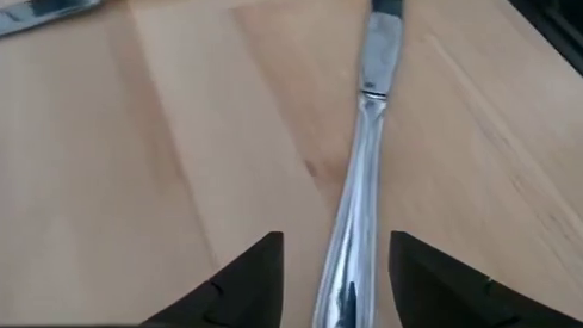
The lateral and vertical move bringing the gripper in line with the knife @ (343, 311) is zero inches right and one inch down.
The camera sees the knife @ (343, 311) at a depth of five inches.
